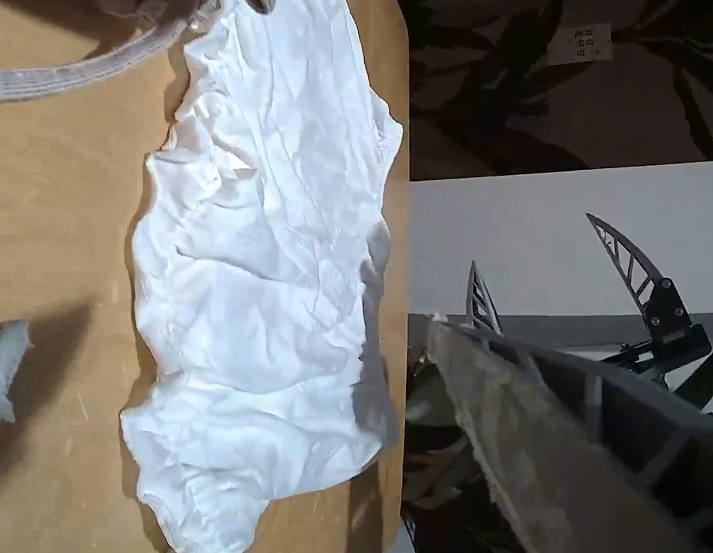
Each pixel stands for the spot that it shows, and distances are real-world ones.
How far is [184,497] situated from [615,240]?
30.0 centimetres

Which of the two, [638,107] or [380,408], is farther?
[638,107]

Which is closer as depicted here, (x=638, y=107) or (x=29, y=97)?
(x=29, y=97)

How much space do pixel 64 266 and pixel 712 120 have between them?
1346mm

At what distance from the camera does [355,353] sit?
1.462ft

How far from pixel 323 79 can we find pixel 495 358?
0.321 metres

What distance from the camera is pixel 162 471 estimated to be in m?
0.212

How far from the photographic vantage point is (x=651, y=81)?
1.199 m

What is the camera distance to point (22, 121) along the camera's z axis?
148mm

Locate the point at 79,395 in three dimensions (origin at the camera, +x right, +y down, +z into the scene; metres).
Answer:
(-0.086, 0.040, 0.178)

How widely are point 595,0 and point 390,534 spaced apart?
117.9 cm

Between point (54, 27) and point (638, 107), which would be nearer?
point (54, 27)

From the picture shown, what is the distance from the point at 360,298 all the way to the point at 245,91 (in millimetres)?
234

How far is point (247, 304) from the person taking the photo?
0.277 metres

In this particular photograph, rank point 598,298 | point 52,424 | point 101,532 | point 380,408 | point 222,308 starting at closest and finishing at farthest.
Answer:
1. point 52,424
2. point 101,532
3. point 222,308
4. point 380,408
5. point 598,298

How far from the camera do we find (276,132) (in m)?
0.300

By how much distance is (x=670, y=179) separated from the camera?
83.2 cm

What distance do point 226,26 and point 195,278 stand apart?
4.62 inches

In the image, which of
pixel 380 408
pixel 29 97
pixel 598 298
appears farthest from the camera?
pixel 598 298

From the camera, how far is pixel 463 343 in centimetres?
10.9

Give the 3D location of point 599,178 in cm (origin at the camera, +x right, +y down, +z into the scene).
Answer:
(35.2, -13.4, 86.0)

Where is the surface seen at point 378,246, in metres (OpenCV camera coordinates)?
(0.022, -0.023, 0.496)

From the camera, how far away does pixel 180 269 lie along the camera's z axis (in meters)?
0.223
